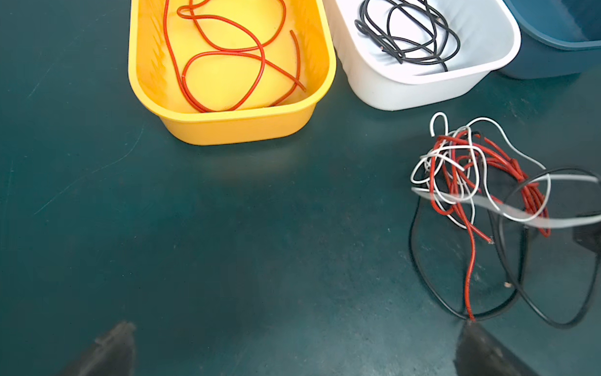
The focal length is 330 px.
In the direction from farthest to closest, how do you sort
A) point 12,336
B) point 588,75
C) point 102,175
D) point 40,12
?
1. point 588,75
2. point 40,12
3. point 102,175
4. point 12,336

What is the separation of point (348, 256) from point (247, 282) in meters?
0.084

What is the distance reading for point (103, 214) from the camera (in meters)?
0.268

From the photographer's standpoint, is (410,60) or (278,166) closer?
(278,166)

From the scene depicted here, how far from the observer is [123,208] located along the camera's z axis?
271 mm

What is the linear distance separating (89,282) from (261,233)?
0.133 meters

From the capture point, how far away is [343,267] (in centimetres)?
27.5

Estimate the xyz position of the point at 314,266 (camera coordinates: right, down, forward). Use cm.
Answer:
(1.1, 5.8, 27.3)

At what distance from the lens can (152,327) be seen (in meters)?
0.245

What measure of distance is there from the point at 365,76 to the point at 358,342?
0.204 meters

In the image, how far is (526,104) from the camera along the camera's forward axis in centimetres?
35.4

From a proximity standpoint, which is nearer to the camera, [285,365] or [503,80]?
[285,365]

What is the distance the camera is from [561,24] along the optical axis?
398 millimetres

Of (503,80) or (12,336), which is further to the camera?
(503,80)

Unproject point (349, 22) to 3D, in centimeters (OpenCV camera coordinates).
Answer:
(4.3, -13.7, 27.9)

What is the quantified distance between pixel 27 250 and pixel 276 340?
202 mm

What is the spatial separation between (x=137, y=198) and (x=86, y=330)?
95mm

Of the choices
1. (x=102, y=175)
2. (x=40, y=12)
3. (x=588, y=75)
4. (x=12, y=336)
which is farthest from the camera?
(x=588, y=75)

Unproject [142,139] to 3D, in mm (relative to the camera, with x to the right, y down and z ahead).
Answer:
(-144, -42, 293)

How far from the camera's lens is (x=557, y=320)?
0.280m

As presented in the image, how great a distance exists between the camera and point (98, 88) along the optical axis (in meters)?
0.305

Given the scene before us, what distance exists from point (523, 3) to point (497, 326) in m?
0.369

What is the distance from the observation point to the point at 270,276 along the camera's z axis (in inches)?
10.49
